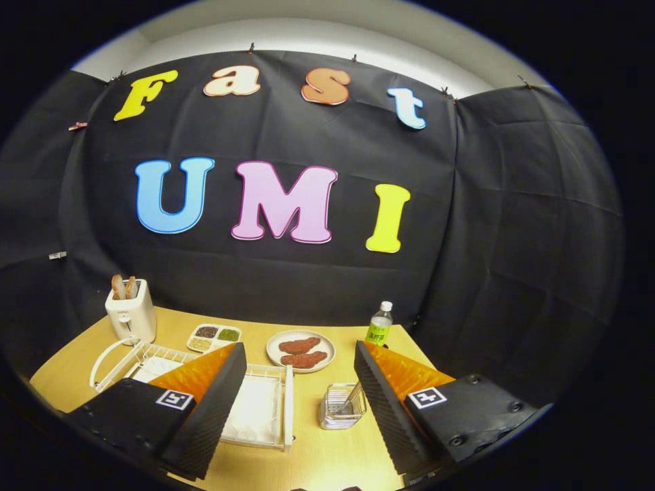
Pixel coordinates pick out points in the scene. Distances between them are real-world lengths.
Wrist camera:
Can you estimate how far pixel 281,152 is from pixel 153,205?
19.9 inches
Check whether the distance from the camera to pixel 230,176 is below 10 inches.
no
For this image, determine the depth of the bottle @ 380,325.
21.4 inches
How far is pixel 323,101 from where the picture was taken?
27.2 inches
camera-to-pixel 293,258 minus camera-to-pixel 329,372?
10.9 inches
